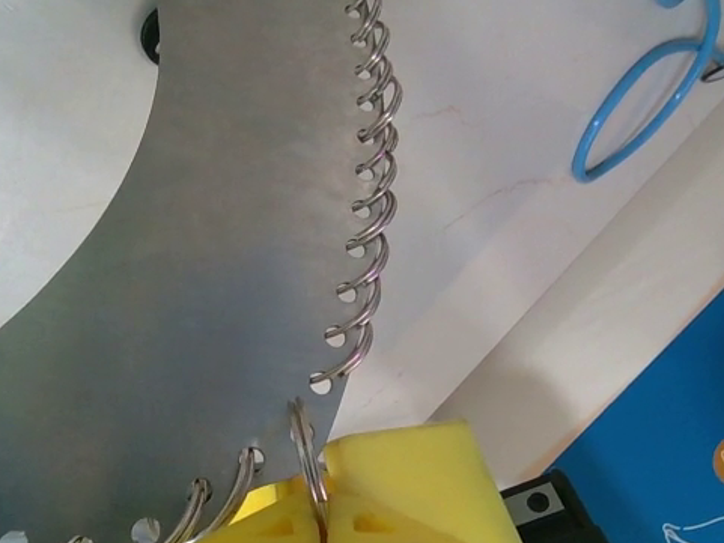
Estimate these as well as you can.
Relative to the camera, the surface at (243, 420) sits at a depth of 4 inches.
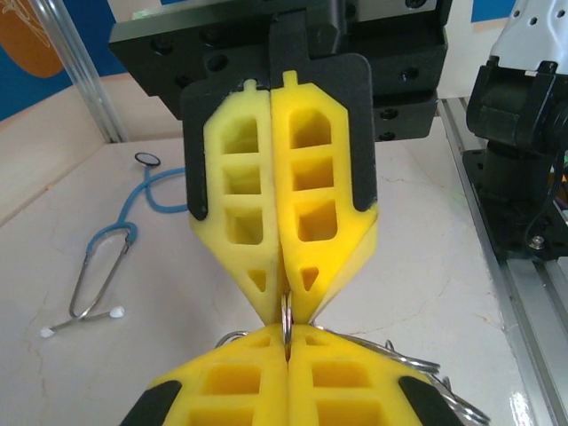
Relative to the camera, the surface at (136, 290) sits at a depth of 15 inches.
